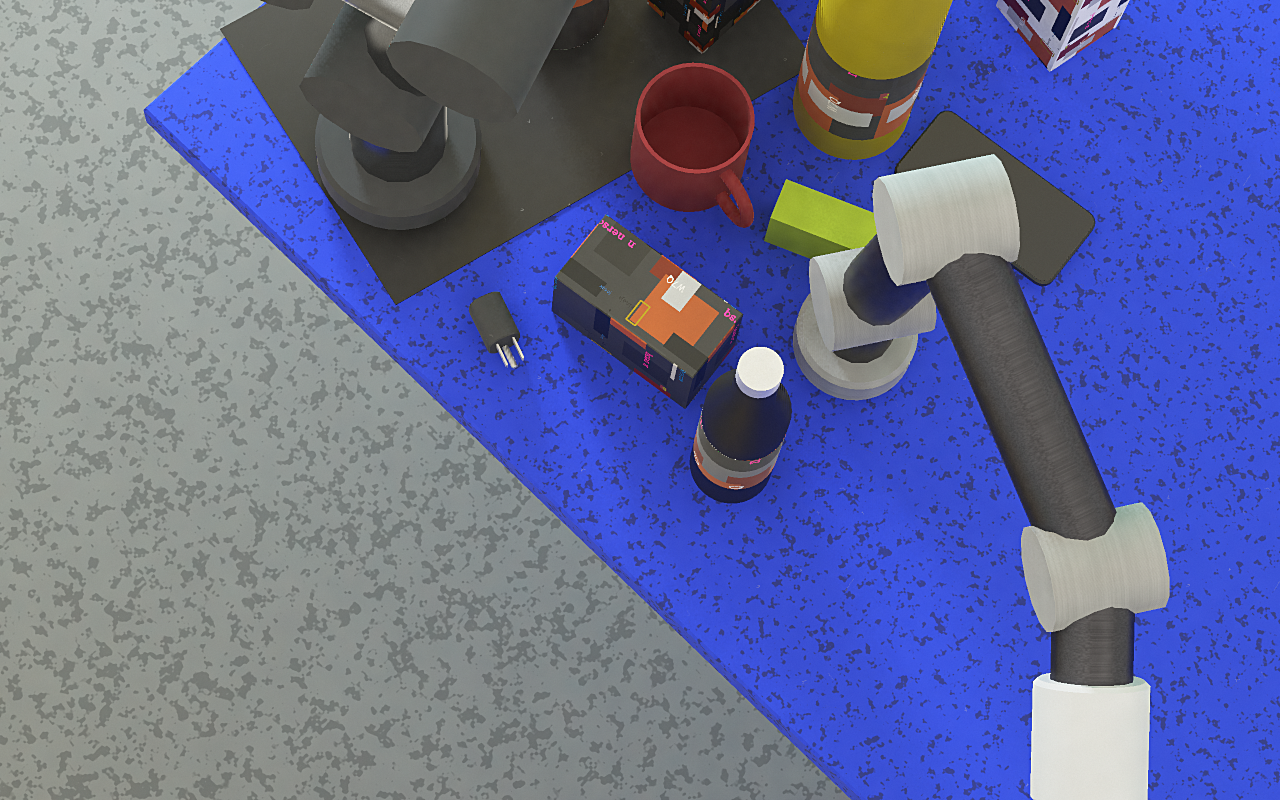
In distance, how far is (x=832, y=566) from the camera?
219.7cm

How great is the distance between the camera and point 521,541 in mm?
2882

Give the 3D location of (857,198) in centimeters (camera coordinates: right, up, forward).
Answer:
(16.2, 15.0, 227.9)

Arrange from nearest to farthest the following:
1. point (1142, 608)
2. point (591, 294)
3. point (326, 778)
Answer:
point (1142, 608) → point (591, 294) → point (326, 778)

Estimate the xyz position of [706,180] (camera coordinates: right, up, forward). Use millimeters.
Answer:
(48, 158, 2207)

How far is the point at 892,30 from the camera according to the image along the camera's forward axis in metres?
2.061

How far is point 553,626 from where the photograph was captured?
2860 millimetres

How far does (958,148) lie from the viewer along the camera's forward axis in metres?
2.286

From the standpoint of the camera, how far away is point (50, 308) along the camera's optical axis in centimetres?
292.1

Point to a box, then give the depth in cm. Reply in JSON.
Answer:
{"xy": [645, 311], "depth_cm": 216.3}

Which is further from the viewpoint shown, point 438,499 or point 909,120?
point 438,499

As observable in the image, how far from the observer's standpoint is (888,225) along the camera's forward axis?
6.106 ft

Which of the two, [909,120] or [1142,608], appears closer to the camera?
[1142,608]

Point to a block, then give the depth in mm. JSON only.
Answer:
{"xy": [817, 223], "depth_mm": 2218}

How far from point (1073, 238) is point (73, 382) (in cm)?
106.9

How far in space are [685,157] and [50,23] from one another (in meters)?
0.971

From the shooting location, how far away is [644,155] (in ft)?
7.250

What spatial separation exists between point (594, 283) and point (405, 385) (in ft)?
2.557

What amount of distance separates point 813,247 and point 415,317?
0.295 m
